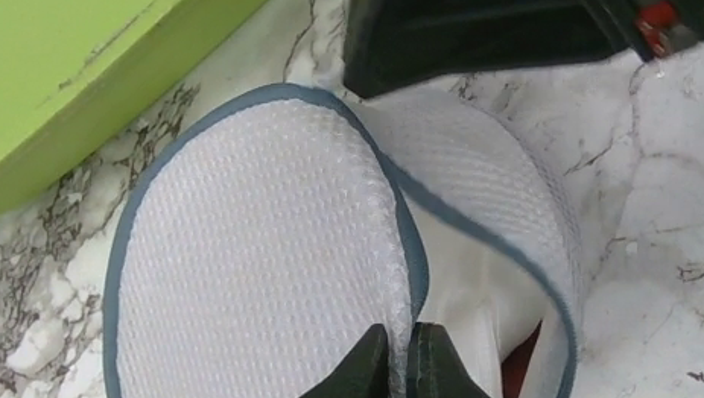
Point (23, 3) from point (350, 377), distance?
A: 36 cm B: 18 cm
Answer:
A
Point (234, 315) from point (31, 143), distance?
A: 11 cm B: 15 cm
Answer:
B
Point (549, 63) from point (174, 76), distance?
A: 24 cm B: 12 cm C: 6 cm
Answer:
A
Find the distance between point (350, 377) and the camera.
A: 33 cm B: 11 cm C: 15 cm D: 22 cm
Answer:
B
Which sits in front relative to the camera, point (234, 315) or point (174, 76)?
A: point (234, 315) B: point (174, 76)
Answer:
A
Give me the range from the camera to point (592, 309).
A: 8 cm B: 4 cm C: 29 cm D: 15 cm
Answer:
C
